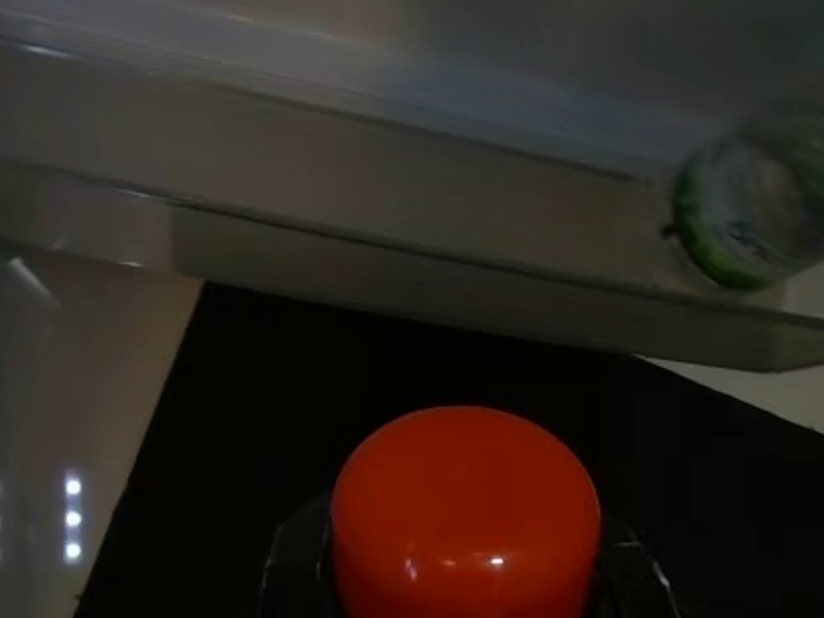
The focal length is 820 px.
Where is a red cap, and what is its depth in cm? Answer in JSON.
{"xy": [462, 511], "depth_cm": 7.0}
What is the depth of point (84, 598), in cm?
58.5
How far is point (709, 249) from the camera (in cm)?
30.1
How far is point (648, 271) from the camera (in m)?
0.326
